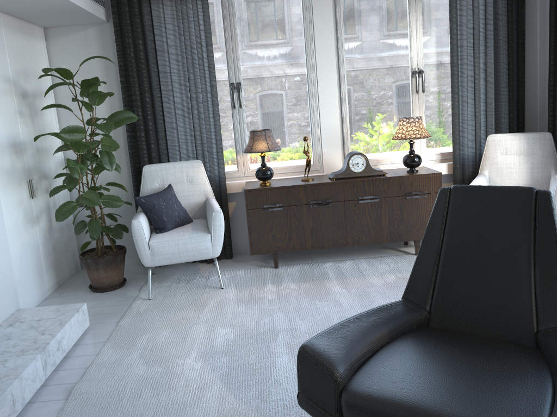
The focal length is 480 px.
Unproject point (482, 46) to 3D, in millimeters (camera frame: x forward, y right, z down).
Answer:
(3653, 1548, -1084)

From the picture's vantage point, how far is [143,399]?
200 cm

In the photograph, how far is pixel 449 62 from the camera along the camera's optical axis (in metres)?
3.78

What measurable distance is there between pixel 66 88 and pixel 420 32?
2.75 m

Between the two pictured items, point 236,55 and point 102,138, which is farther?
point 236,55

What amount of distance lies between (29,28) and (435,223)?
10.2 feet

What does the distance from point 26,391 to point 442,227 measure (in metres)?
1.82

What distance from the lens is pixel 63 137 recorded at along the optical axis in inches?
112

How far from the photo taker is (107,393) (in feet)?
6.78

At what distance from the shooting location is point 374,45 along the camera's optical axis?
147 inches

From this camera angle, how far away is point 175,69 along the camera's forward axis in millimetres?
3562

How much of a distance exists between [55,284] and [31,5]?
1.89m

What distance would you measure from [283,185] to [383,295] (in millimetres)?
1022

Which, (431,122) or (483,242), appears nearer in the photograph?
(483,242)

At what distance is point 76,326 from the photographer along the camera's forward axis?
8.48ft

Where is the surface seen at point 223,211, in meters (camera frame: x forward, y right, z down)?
(3.75, -0.42, 0.17)

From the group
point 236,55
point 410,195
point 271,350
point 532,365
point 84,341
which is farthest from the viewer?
point 236,55

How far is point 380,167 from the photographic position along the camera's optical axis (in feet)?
12.7

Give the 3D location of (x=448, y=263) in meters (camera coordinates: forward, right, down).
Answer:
(1.70, 0.60, 0.26)

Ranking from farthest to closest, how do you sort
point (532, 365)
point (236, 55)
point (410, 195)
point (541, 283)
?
point (236, 55)
point (410, 195)
point (541, 283)
point (532, 365)

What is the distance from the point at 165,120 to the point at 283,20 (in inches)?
46.5

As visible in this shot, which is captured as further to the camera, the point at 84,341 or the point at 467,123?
the point at 467,123

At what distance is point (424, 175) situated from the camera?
3.40 meters
